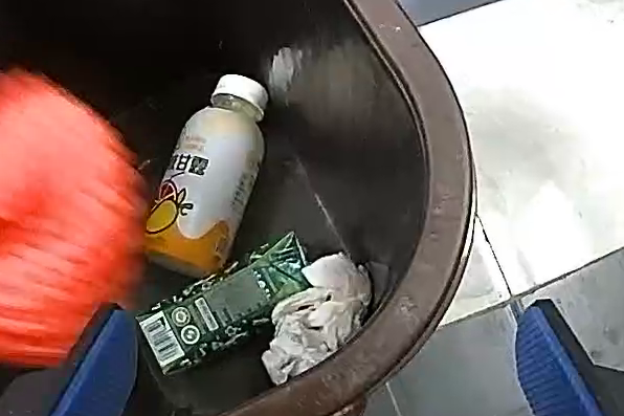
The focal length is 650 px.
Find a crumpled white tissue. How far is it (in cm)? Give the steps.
Location: (315, 316)
Opposite edges: (270, 377), (357, 264)
Size in the image = √((357 - 270)² + (377 - 264)²) = 143 px
Actual size ≈ 9.3 cm
Distance from the camera = focal length × actual size / size in the image = 650 × 9.3 / 143 = 42.3 cm
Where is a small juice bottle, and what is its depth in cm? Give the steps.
Location: (213, 175)
Opposite edges: (176, 270), (245, 77)
Size in the image = √((245 - 176)² + (270 - 77)²) = 205 px
Actual size ≈ 14.4 cm
Distance from the camera = focal length × actual size / size in the image = 650 × 14.4 / 205 = 45.7 cm
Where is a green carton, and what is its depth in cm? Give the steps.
Location: (228, 305)
Opposite edges: (212, 278), (245, 339)
Size in the image = √((245 - 212)² + (339 - 278)²) = 69 px
Actual size ≈ 4.5 cm
Distance from the camera = focal length × actual size / size in the image = 650 × 4.5 / 69 = 42.4 cm
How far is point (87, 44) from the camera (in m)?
0.418
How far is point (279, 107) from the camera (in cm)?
46.9
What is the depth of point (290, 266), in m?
0.405
